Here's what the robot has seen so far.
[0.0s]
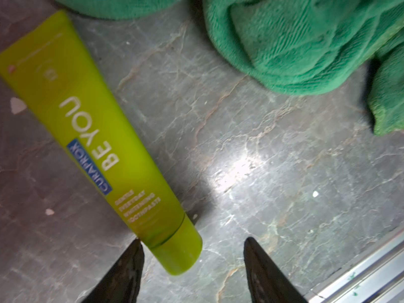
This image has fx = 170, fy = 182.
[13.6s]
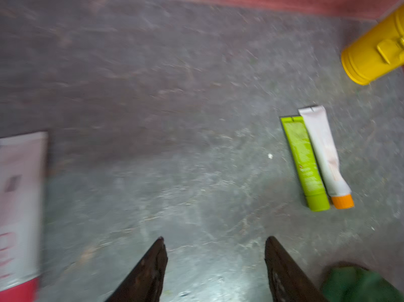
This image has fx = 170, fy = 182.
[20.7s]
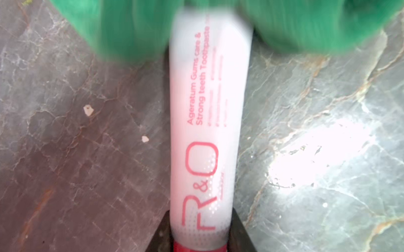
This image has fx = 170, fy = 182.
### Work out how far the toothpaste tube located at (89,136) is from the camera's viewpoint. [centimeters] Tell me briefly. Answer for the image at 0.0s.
Around 8.7 cm.

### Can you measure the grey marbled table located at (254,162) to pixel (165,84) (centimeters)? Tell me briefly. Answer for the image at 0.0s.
Best guess: 8.2 cm.

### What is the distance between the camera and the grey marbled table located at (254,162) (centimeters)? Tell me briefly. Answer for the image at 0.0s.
Depth: 13.1 cm.

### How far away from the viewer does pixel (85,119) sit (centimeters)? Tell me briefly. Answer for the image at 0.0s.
Around 8.7 cm.

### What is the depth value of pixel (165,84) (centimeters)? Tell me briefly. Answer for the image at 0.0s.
Maybe 11.0 cm.

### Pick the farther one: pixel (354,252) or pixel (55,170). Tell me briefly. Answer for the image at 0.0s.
Pixel (354,252), by depth.

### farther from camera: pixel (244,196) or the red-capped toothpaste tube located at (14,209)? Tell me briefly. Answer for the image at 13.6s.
Pixel (244,196) is the more distant one.

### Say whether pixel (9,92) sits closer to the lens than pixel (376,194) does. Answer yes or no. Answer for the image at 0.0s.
Yes.

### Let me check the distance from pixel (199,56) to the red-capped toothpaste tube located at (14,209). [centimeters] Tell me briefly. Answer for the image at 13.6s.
I'd say 28.9 cm.

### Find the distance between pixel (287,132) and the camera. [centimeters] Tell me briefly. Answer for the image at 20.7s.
Pixel (287,132) sits about 9.4 cm away.

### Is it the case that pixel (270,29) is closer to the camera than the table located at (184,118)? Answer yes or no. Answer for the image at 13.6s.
No.

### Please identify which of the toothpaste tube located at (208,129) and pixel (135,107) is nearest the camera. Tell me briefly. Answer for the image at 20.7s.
Closer: the toothpaste tube located at (208,129)

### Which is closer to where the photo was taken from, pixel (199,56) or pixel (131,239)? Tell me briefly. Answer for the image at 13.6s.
That's pixel (131,239).

